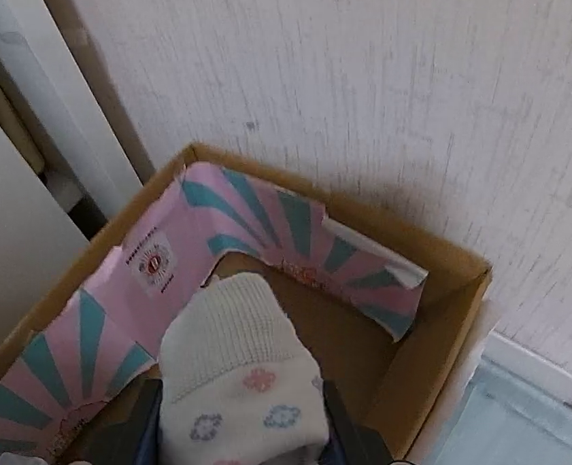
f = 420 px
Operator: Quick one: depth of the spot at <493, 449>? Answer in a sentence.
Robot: The distance from the camera to the spot at <493, 449> is 18.2 cm.
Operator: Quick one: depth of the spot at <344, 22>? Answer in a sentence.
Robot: The distance from the camera to the spot at <344, 22> is 12.1 cm.
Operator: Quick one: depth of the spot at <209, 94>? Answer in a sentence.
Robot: The distance from the camera to the spot at <209, 94> is 18.3 cm.
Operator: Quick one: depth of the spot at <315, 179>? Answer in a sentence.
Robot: The distance from the camera to the spot at <315, 179> is 18.8 cm.
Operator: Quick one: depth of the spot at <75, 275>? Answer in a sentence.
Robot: The distance from the camera to the spot at <75, 275> is 17.0 cm.
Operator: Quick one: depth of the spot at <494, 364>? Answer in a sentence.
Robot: The distance from the camera to the spot at <494, 364> is 19.7 cm.
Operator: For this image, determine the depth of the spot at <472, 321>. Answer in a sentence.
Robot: The photo places the spot at <472, 321> at a depth of 13.7 cm.
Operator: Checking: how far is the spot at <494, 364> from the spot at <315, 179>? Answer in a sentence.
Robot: Between the spot at <494, 364> and the spot at <315, 179>, the distance is 13.5 cm.
